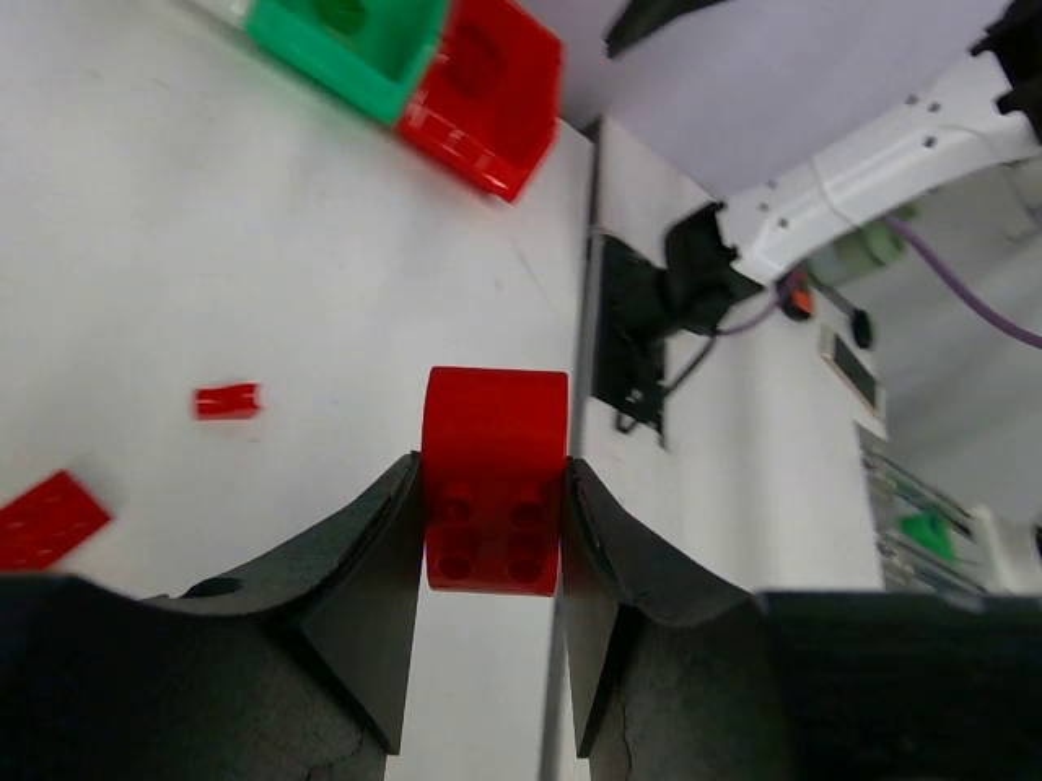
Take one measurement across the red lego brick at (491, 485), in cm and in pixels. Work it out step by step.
Actual size: about 5.3 cm
Edge pixels: (486, 593), (497, 370)
Size in pixels = sqrt((497 - 486)^2 + (593 - 370)^2) = 223 px
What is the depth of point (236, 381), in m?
0.379
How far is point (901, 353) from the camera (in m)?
1.272
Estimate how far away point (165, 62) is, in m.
0.425
